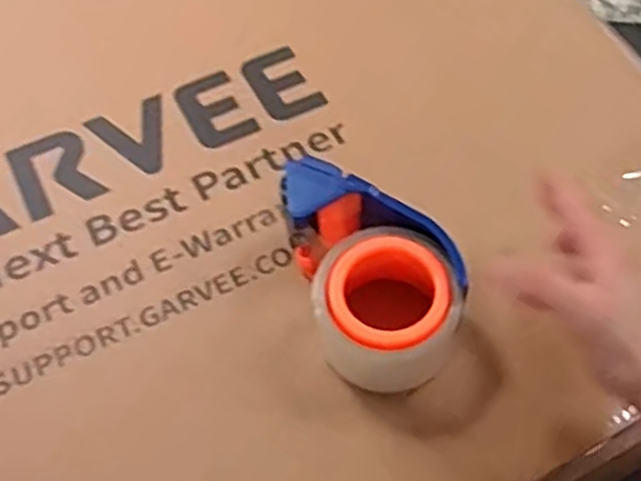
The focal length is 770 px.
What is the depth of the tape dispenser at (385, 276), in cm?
49.1
